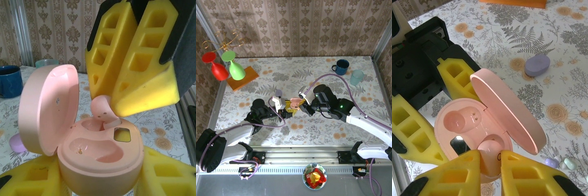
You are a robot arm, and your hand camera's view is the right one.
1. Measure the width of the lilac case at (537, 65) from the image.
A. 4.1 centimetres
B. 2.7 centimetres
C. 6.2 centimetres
C.
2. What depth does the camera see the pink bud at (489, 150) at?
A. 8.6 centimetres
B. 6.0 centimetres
A.
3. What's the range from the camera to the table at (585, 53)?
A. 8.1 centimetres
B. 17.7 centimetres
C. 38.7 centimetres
C.
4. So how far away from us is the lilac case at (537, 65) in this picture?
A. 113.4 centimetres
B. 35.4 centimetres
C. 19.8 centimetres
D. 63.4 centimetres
B.
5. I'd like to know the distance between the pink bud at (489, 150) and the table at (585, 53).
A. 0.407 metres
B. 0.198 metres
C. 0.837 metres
A.
